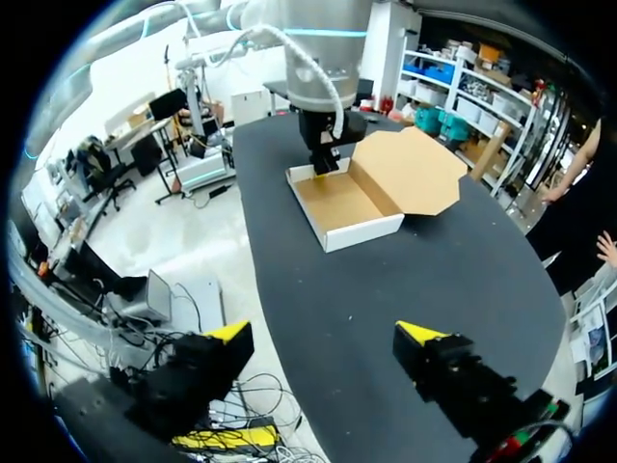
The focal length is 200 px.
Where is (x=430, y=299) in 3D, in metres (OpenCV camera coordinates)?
(0.163, 0.078, 0.269)

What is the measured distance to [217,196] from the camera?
1545 millimetres

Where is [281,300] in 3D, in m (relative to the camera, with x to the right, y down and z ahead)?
(-0.057, 0.071, 0.263)

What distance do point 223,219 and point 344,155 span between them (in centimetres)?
119.4

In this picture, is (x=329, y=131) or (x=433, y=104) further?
(x=433, y=104)

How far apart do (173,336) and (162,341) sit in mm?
73

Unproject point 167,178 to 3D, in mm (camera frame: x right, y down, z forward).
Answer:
(-1829, -812, 1746)

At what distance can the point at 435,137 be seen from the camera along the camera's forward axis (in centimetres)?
220.3

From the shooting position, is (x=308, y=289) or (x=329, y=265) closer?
(x=308, y=289)

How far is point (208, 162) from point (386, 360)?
177.9 centimetres

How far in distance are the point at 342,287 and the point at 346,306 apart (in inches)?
1.08

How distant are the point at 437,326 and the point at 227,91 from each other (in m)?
3.420

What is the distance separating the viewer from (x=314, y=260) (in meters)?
0.303

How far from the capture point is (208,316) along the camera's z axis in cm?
85.9

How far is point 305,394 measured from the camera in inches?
7.58

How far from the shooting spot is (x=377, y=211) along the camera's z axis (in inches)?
14.65

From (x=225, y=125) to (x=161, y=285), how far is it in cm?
281.6

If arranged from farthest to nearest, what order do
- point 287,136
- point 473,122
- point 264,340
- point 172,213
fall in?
point 473,122, point 172,213, point 264,340, point 287,136

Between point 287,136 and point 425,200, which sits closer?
point 425,200

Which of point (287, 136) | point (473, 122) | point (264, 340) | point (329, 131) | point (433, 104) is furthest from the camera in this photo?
point (433, 104)

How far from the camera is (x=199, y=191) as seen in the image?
1.587 meters

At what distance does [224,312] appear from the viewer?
95.9 cm

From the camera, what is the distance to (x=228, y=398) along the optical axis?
63.8cm
